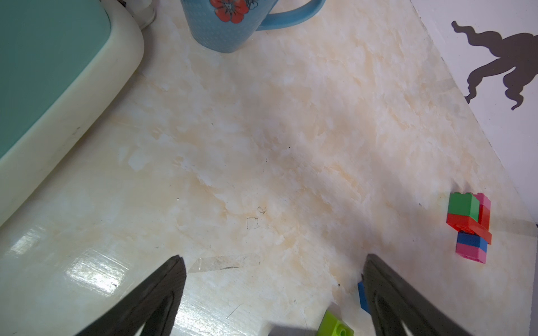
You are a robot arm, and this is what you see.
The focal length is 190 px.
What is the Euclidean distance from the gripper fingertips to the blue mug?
15.7 cm

